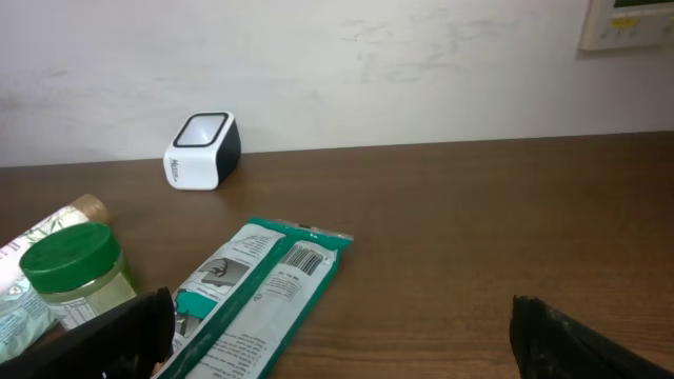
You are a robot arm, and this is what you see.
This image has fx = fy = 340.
**Question:** Along the camera's left-right direction, which way would the green packet at (x=246, y=298) have to move to get farther from the green jar: right or left?
a: right b: left
**Answer:** a

**Question:** Starting at the green jar in the picture, which horizontal direction leads toward the green packet at (x=246, y=298), left or right?
a: left b: right
**Answer:** b

